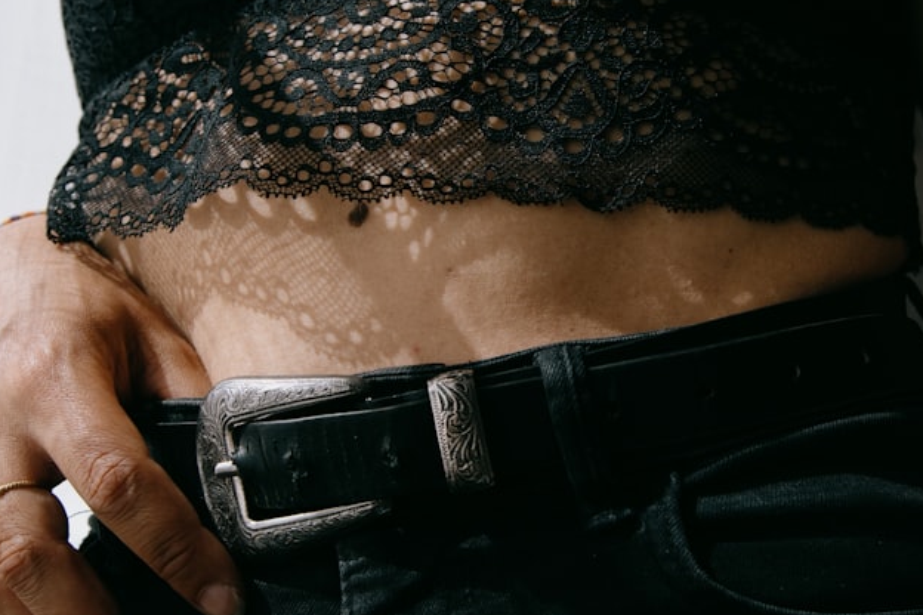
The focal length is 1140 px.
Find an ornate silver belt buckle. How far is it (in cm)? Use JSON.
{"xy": [228, 479], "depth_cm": 34.7}
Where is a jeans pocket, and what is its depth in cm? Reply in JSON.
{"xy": [842, 561], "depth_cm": 33.6}
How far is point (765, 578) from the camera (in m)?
0.334
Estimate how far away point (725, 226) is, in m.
0.359
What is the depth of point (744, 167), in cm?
35.9
